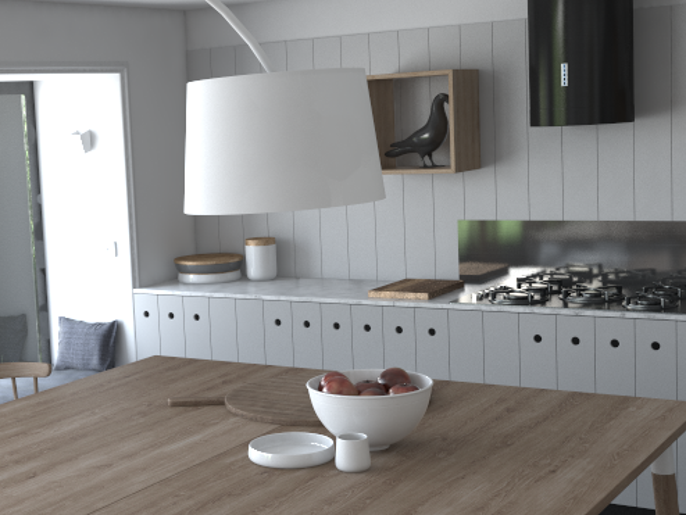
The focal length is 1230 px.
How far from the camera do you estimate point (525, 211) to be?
18.7 ft

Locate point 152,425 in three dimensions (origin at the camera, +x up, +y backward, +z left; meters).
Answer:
(-0.47, -3.39, 0.53)

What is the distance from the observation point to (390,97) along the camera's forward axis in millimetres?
5886

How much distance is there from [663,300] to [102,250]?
2.72 meters

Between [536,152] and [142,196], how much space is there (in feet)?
6.34

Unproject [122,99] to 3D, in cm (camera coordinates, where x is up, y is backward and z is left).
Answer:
(78, -598, 109)

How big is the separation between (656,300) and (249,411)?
2.20 m

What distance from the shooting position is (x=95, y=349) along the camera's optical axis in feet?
20.0

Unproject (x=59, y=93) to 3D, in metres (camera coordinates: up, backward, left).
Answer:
(0.84, -6.16, 1.45)

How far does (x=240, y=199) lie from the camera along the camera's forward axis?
8.40 ft

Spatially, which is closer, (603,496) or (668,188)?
(603,496)

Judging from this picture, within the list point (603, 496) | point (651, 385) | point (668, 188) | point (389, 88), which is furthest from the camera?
point (389, 88)

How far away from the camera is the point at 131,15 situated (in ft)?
19.7

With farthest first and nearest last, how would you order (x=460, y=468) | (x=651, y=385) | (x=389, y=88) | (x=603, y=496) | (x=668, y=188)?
(x=389, y=88) → (x=668, y=188) → (x=651, y=385) → (x=460, y=468) → (x=603, y=496)

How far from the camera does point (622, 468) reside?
292 centimetres

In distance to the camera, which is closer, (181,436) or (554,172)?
(181,436)

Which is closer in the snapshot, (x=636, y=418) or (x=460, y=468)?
(x=460, y=468)

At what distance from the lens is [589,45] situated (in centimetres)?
506

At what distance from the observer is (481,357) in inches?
207

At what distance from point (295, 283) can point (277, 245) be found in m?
0.34

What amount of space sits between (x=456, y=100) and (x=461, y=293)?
851 millimetres

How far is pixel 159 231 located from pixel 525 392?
3020 millimetres

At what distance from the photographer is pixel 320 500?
2.71m
